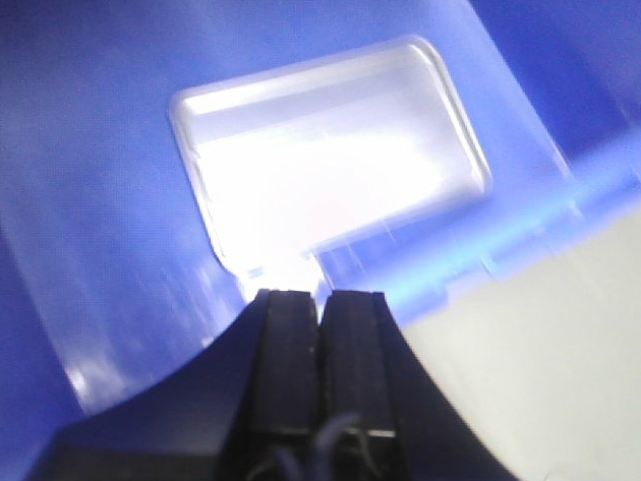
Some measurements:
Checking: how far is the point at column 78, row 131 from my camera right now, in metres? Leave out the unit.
0.391
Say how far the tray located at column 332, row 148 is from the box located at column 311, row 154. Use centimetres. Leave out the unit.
1.9
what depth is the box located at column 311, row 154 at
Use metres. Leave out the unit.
0.422
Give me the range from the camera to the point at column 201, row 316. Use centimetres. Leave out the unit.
38.3
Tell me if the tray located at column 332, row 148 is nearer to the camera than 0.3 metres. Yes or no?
No.
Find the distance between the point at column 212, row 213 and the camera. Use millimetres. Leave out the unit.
393
